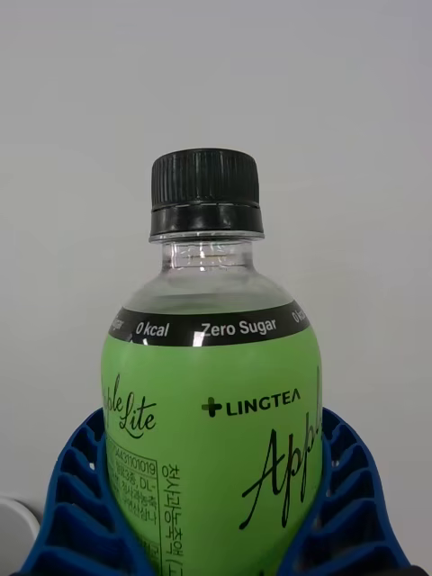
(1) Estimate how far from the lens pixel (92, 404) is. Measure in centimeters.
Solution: 23.0 cm
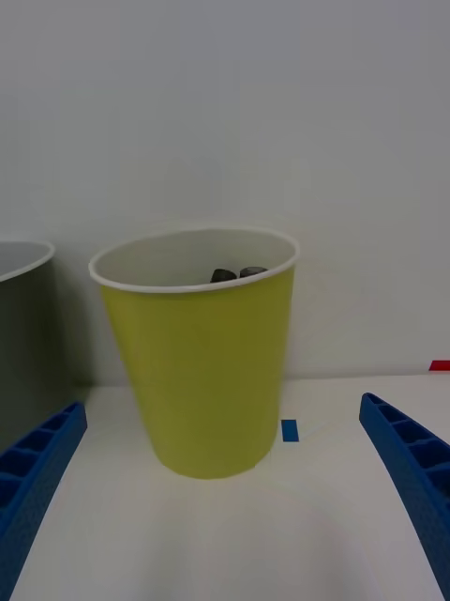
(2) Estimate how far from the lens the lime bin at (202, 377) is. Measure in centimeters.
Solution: 32.1 cm
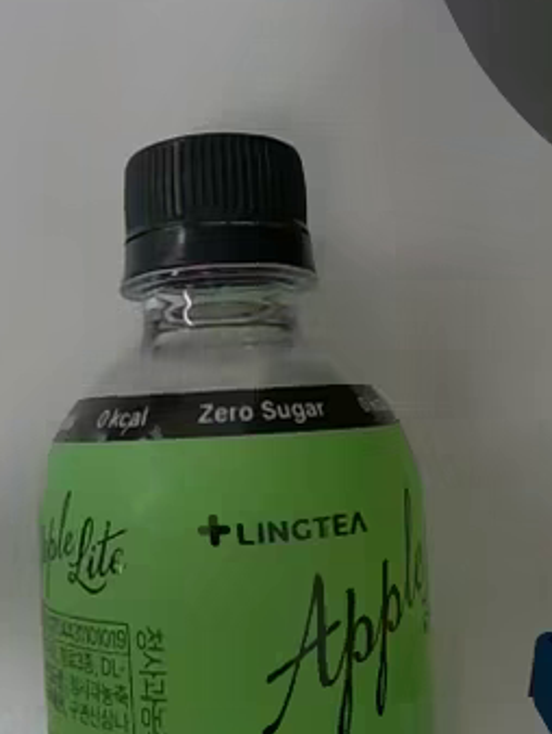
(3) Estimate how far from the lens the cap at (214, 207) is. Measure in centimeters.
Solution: 13.2 cm
